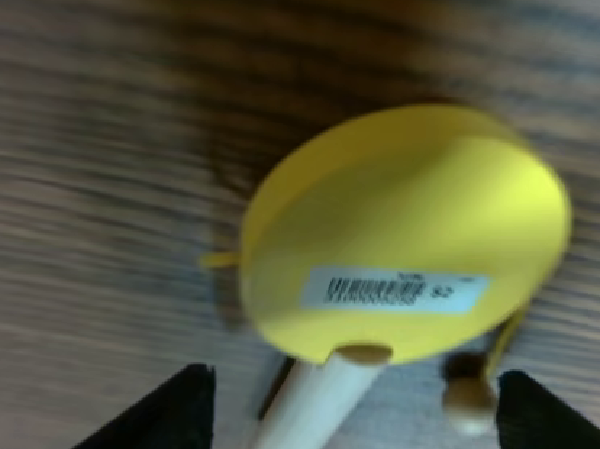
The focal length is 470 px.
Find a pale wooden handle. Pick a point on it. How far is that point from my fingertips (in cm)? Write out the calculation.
Where the fingertips would meet: at (353, 386), depth ~ 9.5 cm
Pale wooden handle: at (313, 414), depth ~ 9.3 cm
Forward = object depth - fingertip depth = 9.3 - 9.5 = -0.2 cm
Right of the fingertips ~ -0.8 cm
Down from the fingertips ~ 0.5 cm
Straight-line distance = sqrt(forward**2 + right**2 + down**2) = sqrt((-0.2)**2 + (-0.8)**2 + 0.5**2) = 1.0 cm
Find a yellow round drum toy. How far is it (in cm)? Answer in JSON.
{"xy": [407, 248], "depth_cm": 6.5}
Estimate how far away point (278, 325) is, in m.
0.073
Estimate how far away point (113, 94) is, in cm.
7.4
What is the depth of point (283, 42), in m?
0.068
